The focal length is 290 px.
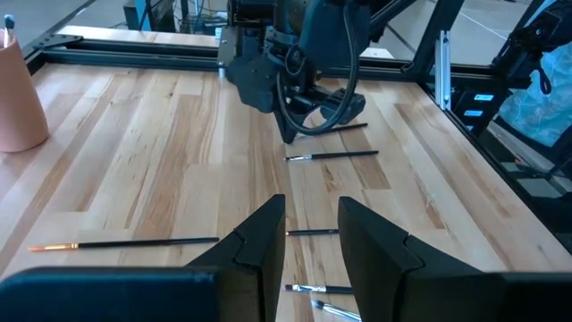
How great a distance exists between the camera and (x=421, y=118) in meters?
0.521

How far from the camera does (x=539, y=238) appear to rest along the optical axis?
1.128 feet

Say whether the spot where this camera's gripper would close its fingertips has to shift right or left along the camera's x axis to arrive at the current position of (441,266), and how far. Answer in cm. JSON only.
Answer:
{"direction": "right", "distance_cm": 2.1}

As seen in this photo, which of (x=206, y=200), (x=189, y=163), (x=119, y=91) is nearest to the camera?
(x=206, y=200)

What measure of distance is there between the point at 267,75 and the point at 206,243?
0.185 metres

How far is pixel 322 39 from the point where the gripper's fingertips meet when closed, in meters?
0.178

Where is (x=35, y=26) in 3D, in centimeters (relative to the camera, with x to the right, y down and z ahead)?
(-227.8, -123.3, 258.6)

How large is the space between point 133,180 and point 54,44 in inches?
14.93

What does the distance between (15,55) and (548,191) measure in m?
2.365

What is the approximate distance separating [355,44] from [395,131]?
270mm

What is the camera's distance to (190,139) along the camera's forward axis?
1.330 feet

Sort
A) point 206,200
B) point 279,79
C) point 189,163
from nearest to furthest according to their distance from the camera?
point 279,79
point 206,200
point 189,163

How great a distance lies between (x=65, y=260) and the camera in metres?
0.262

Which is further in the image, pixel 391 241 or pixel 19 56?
pixel 19 56

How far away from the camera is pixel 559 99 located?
1798 mm

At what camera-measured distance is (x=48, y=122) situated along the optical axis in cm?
39.7

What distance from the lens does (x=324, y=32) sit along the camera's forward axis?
0.235m

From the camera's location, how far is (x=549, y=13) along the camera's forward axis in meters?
0.565

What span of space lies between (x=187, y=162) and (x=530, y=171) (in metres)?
2.264

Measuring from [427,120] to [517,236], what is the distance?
0.242m

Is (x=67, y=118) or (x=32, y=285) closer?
(x=32, y=285)

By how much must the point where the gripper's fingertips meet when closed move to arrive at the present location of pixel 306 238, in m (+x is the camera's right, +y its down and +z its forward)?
(0.009, 0.061, 0.199)

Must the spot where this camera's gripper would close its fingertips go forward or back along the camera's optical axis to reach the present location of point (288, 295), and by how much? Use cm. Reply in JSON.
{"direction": "forward", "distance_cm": 15.3}

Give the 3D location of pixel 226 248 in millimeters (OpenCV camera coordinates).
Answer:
(-14, 20, 67)

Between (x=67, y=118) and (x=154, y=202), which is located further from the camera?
(x=67, y=118)

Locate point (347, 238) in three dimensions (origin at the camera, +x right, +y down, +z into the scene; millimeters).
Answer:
(19, 24, 92)

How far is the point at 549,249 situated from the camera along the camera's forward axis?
33.4 centimetres
